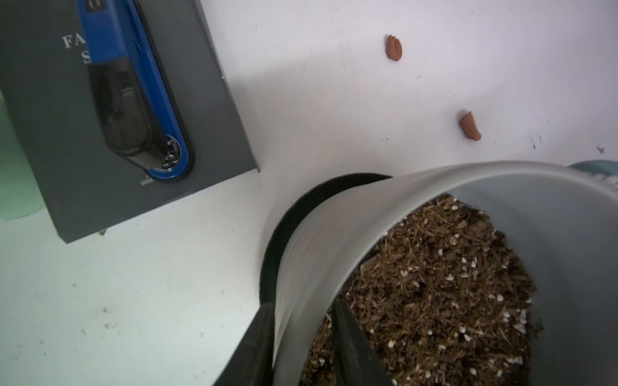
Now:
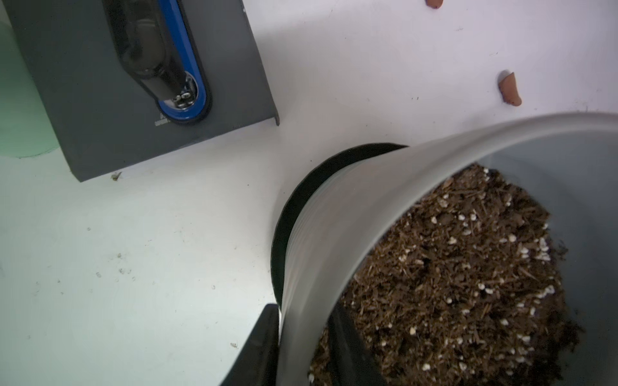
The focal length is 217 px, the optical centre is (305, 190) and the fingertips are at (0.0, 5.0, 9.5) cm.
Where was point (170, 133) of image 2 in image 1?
[154, 191]
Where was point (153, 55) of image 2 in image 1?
[137, 136]
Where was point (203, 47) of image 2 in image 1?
[185, 110]
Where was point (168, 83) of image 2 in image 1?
[153, 154]
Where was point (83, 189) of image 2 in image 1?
[69, 248]
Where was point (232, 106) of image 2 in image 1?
[214, 162]
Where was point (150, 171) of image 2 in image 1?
[136, 223]
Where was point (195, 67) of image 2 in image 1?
[177, 129]
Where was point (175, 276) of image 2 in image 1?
[162, 326]
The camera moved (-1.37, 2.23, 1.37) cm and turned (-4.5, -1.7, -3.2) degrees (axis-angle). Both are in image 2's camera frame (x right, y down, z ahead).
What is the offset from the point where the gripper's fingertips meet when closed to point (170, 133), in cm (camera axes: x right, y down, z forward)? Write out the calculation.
Same point in image 1: (154, 191)
Lens distortion: small, but non-square pixels can throw off triangulation
Estimated depth ≈ 17.6 cm
Right of the camera ≈ -11.0 cm
Down from the camera ≈ -4.3 cm
Offset = (right, down, depth) - fingertips = (-11.0, -4.3, 17.6) - (0.0, 5.0, 9.5) = (-11.0, -9.3, 8.1) cm
Between the fingers? no
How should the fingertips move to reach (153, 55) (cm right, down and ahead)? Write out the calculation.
Same point in image 1: (137, 136)
Lens distortion: small, but non-square pixels can throw off triangulation
Estimated depth ≈ 12.2 cm
Right of the camera ≈ -8.6 cm
Down from the camera ≈ -7.1 cm
Offset = (right, down, depth) - fingertips = (-8.6, -7.1, 12.2) - (0.0, 5.0, 9.5) = (-8.6, -12.1, 2.7) cm
Between the fingers? no
